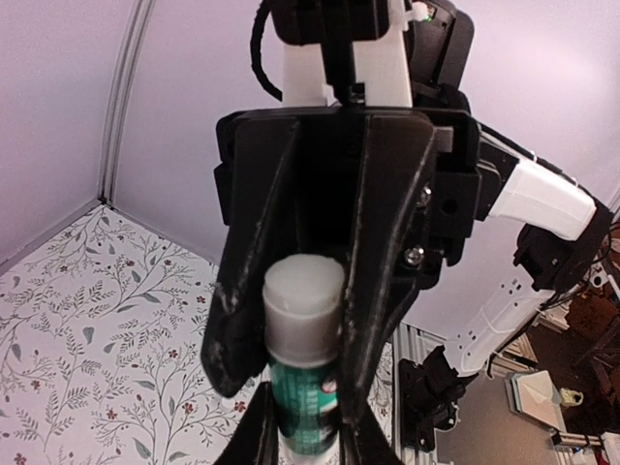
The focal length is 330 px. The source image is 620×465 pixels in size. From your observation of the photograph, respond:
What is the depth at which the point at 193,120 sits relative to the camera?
58.1 cm

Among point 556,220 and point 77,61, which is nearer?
point 556,220

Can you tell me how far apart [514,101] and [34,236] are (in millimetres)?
914

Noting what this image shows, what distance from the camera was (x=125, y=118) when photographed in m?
0.598

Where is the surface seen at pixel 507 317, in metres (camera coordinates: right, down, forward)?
(0.271, 0.121, 0.382)

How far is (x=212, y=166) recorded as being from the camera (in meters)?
0.618

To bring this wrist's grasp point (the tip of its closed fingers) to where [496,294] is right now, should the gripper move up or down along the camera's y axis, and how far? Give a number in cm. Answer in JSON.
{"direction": "down", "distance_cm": 4.2}

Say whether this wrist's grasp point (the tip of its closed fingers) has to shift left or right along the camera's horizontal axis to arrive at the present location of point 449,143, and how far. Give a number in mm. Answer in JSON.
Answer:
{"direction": "right", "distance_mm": 51}

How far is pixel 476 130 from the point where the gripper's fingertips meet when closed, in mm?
107

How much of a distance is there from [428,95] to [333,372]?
0.161 meters

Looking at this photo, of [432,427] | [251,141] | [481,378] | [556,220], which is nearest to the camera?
[251,141]

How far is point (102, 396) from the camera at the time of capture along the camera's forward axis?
0.338 metres

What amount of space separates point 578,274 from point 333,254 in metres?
0.373

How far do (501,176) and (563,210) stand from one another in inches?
4.97

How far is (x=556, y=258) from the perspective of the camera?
31.6 centimetres

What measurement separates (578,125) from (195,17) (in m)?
0.737

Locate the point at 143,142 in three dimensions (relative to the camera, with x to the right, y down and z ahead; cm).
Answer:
(-34.1, -17.8, 61.8)

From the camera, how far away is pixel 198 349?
1.552ft

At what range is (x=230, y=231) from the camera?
73 millimetres

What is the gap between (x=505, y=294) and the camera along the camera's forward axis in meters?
0.390

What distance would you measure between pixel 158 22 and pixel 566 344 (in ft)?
13.833

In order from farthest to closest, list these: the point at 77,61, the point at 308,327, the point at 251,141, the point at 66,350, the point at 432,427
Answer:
the point at 432,427
the point at 77,61
the point at 66,350
the point at 251,141
the point at 308,327

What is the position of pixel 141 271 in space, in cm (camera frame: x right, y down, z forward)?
(-29.9, 7.9, 54.5)

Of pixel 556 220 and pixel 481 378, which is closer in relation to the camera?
pixel 556 220

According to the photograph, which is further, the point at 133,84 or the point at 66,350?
the point at 133,84

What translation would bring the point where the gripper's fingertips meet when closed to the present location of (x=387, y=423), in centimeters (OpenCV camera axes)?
(13.7, 28.2, 39.1)

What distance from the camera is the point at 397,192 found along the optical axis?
7.3 centimetres
